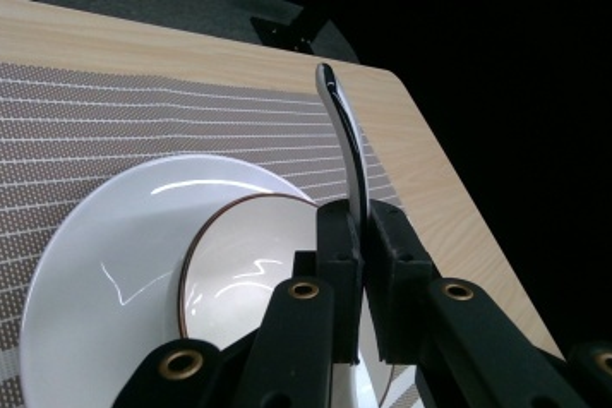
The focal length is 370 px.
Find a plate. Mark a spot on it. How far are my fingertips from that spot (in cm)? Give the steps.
Where the fingertips would meet: pixel (355, 230), depth ≈ 11.4 cm
Plate: pixel (98, 321), depth ≈ 17.1 cm
Forward = object depth - fingertip depth = 17.1 - 11.4 = 5.7 cm
Right of the fingertips ≈ -11.4 cm
Down from the fingertips ≈ 4.6 cm
Distance = √(forward² + right² + down²) = √(5.7² + (-11.4)² + 4.6²) = 13.6 cm
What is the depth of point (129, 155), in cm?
22.5
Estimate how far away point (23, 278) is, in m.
0.165
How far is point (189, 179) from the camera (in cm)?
22.7
